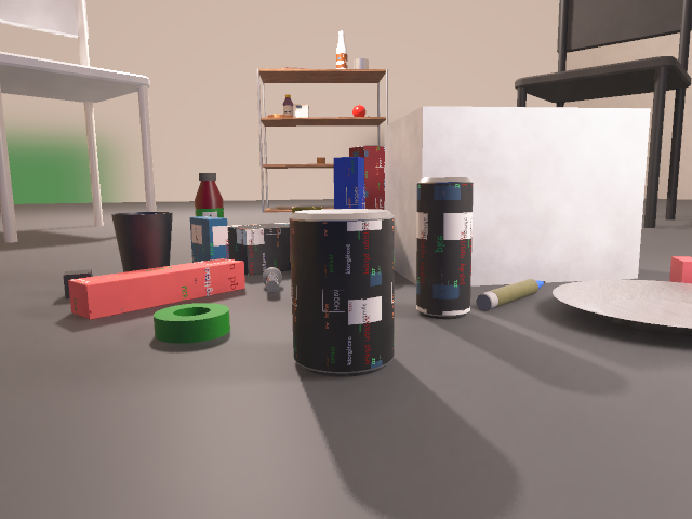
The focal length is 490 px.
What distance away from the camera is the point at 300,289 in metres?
0.334

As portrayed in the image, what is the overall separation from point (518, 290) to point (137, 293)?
407mm

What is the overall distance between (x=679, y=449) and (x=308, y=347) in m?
0.212

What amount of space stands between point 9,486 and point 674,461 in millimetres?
298

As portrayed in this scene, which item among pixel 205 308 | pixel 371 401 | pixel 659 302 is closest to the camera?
pixel 371 401

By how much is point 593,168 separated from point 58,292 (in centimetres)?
69.5

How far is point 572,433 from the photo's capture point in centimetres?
25.4

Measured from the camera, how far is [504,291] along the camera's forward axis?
0.516 m

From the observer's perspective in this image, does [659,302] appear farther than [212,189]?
No

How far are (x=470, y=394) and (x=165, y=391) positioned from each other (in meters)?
0.191

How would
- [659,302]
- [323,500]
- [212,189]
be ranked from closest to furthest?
1. [323,500]
2. [659,302]
3. [212,189]

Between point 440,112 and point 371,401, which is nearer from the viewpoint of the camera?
point 371,401

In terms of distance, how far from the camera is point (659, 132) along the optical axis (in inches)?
52.86

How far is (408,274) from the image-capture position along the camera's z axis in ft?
2.212

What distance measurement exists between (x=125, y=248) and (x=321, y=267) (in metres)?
0.398

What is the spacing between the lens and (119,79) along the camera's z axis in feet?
4.587

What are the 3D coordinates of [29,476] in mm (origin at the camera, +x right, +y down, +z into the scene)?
(-142, 98, 222)

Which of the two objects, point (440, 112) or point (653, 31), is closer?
point (440, 112)

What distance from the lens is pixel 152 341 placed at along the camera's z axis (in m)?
0.418

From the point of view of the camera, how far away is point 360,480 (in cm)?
21.5

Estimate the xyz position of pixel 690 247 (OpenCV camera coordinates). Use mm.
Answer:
(678, -24, 971)

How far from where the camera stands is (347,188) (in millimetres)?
804

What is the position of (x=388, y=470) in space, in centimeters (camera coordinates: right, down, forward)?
(1.9, 9.5, 22.2)
